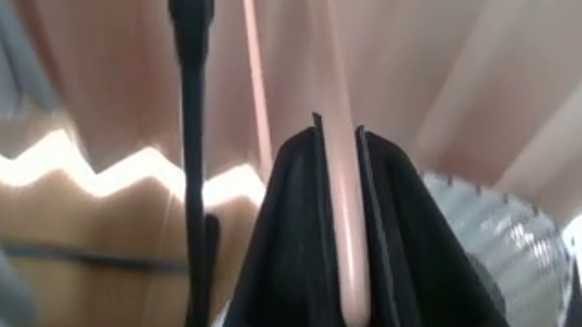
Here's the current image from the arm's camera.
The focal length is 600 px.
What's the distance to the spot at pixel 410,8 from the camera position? 83.7 centimetres.
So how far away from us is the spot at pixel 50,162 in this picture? 113.4 centimetres.
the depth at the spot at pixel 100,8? 82.7 centimetres.
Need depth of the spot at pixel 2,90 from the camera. 77.7 centimetres.
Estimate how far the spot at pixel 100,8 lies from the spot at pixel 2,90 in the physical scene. 17.2 centimetres.
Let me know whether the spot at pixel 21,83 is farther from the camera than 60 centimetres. Yep.
